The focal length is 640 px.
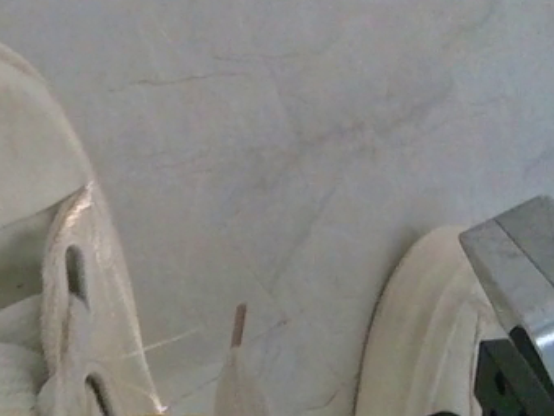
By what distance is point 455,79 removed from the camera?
41.3 centimetres

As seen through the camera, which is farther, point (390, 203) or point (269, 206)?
point (390, 203)

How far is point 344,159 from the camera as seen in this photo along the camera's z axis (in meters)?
0.33

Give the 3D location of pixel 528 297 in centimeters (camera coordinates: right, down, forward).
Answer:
(5.2, 1.9, 14.4)

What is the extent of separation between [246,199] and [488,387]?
0.12m

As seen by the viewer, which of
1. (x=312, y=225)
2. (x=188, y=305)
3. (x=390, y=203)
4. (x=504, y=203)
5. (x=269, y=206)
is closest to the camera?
(x=188, y=305)

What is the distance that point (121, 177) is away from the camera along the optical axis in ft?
0.74

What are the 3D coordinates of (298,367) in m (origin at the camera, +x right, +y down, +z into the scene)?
(0.009, 0.074, 0.300)

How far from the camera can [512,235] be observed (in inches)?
6.33

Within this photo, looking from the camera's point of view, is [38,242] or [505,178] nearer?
[38,242]

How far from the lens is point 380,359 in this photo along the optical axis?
1.081 feet

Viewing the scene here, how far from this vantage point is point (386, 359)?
327mm

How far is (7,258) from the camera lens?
0.14 meters

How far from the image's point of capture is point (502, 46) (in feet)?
1.53

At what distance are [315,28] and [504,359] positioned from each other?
0.576 feet

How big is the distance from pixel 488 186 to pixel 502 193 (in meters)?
0.02

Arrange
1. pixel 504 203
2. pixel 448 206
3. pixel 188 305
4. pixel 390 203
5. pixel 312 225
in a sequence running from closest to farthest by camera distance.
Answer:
pixel 188 305
pixel 312 225
pixel 390 203
pixel 448 206
pixel 504 203

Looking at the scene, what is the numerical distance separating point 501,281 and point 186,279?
0.423ft

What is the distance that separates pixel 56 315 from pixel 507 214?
0.366ft

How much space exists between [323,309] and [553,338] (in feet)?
0.58

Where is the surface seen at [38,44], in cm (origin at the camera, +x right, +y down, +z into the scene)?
(-7.8, -5.3, 20.0)

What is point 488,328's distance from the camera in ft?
1.09
